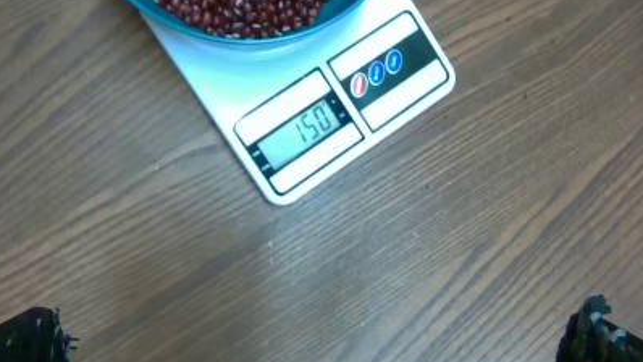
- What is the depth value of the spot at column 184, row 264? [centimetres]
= 33.5
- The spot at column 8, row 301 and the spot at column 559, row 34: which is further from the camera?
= spot at column 559, row 34
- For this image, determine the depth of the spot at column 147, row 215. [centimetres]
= 33.4
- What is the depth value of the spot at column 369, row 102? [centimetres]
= 34.0
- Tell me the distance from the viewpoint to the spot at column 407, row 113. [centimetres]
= 34.6
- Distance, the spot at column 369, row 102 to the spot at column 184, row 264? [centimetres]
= 15.6
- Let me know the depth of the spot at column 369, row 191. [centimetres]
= 35.4
